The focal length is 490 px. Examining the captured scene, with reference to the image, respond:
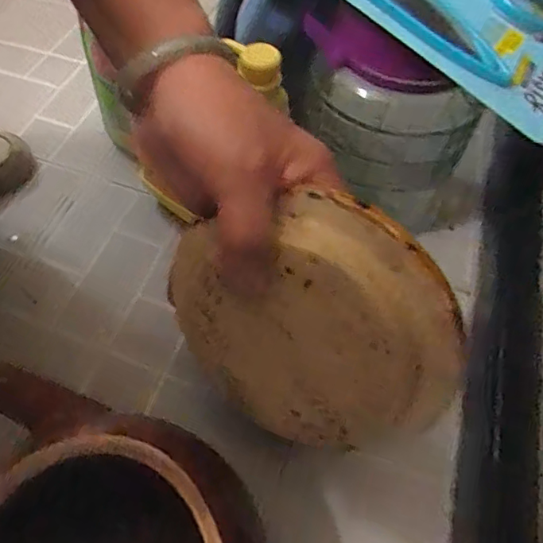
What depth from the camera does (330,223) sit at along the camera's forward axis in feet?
0.700

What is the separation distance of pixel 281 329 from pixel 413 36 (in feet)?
0.743

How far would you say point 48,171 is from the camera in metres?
0.554

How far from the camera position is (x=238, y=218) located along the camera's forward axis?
0.208 meters

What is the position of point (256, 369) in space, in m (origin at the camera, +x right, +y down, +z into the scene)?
(-0.008, 0.046, 0.249)

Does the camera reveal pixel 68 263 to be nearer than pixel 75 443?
No

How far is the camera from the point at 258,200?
197 mm

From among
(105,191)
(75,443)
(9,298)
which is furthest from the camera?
(105,191)

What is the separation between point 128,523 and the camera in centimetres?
39.0

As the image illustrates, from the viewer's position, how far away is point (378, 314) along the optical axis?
0.206m

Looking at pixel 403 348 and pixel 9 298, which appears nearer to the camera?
pixel 403 348

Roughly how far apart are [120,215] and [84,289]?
3.66 inches

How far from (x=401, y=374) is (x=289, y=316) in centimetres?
5.1

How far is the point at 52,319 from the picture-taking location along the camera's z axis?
466mm

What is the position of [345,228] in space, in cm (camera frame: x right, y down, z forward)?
(3.0, -1.9, 21.1)

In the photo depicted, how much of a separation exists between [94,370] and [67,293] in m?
0.084

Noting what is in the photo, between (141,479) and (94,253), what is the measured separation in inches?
8.67

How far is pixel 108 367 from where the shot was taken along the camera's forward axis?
44.9 cm

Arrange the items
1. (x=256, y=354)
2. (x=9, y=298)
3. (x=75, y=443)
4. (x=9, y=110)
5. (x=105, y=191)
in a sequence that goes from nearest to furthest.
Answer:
(x=256, y=354) < (x=75, y=443) < (x=9, y=298) < (x=105, y=191) < (x=9, y=110)

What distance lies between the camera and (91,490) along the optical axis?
395 millimetres

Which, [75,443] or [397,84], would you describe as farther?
[397,84]

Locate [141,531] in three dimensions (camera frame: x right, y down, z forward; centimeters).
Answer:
(-9.8, 18.8, 38.9)

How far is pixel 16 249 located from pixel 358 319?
0.419m
